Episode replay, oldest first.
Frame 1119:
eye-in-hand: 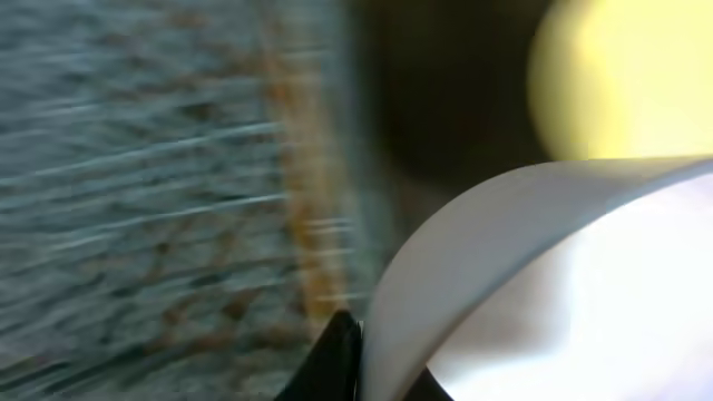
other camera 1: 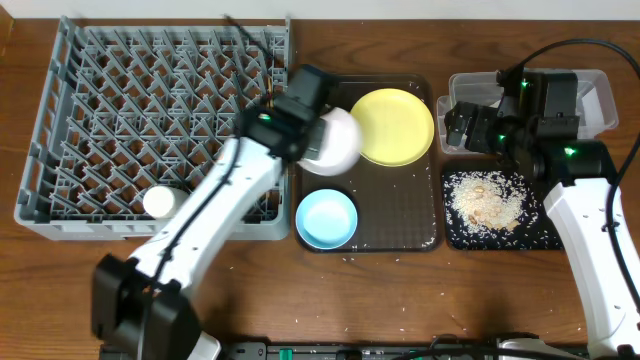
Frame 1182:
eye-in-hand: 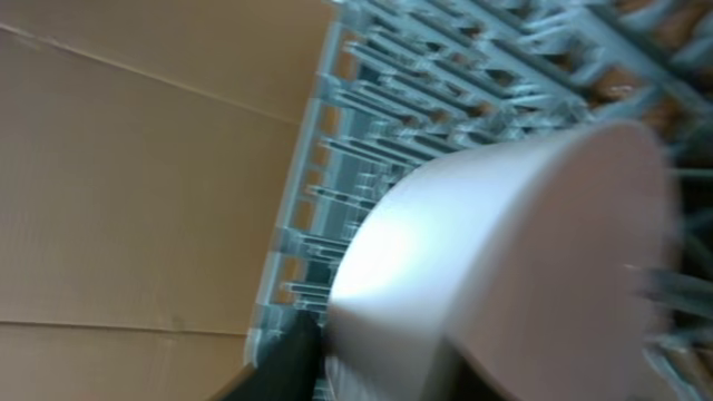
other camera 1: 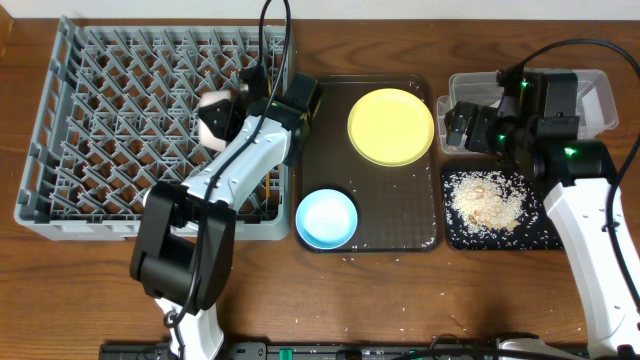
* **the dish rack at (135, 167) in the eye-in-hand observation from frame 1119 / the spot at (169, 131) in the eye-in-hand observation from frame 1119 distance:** 4.1 centimetres
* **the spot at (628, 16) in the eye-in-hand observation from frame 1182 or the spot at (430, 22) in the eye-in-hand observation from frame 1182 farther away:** The spot at (430, 22) in the eye-in-hand observation from frame 1182
